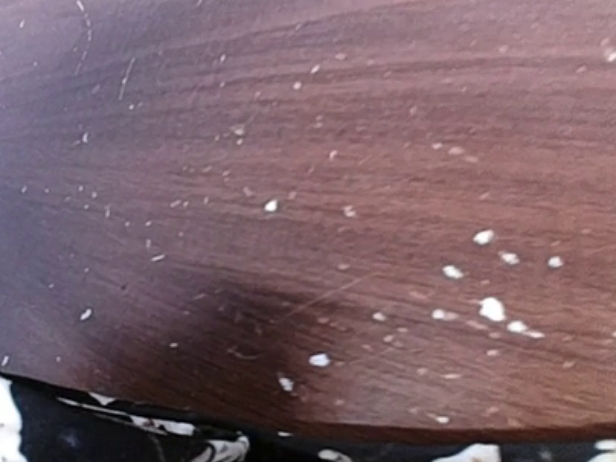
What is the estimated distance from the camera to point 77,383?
0.148 metres

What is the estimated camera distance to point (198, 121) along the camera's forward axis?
6.10 inches

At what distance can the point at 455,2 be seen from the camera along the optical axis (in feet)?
0.414

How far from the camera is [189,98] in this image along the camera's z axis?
16.0 centimetres

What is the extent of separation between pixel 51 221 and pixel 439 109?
14.2cm

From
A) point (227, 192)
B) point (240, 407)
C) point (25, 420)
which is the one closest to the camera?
point (25, 420)

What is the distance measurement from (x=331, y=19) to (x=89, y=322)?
0.119 meters

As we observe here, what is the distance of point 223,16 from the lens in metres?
0.165

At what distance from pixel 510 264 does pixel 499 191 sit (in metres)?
0.016

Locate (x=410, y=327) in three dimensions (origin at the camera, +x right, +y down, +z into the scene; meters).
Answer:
(0.022, 0.020, 0.109)

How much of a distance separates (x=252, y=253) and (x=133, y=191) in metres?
0.053

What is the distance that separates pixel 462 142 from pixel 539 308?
4.1 centimetres

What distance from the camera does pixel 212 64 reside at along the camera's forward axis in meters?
0.160

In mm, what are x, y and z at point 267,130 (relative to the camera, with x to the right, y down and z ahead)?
(-11, -28, 142)

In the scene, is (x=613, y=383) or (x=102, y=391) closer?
(x=613, y=383)

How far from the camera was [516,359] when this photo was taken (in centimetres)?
9.7

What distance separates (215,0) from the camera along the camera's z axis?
0.170 m

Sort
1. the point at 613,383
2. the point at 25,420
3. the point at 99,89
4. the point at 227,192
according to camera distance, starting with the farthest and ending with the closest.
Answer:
the point at 99,89 > the point at 227,192 > the point at 613,383 > the point at 25,420

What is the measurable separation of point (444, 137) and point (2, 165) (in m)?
0.195

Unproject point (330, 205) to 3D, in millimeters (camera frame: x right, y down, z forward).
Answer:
(5, -6, 126)

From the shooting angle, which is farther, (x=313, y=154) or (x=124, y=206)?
(x=124, y=206)

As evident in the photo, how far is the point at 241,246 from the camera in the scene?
13.4 cm

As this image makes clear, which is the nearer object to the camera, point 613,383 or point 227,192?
point 613,383
